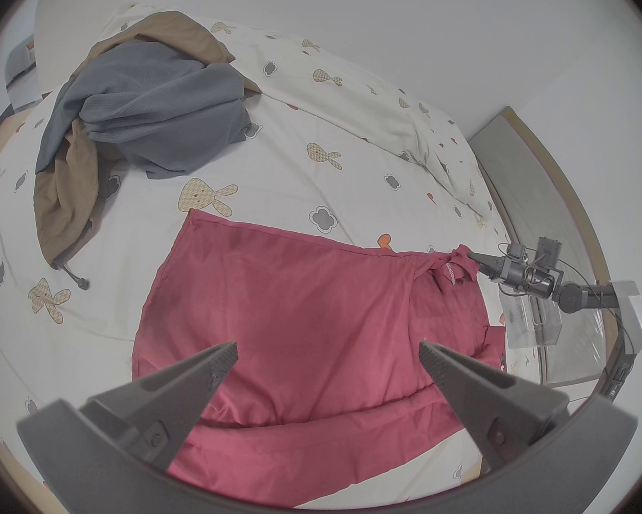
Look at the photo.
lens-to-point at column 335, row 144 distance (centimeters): 40.0
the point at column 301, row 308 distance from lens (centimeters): 22.9
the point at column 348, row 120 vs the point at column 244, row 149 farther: point at column 348, row 120
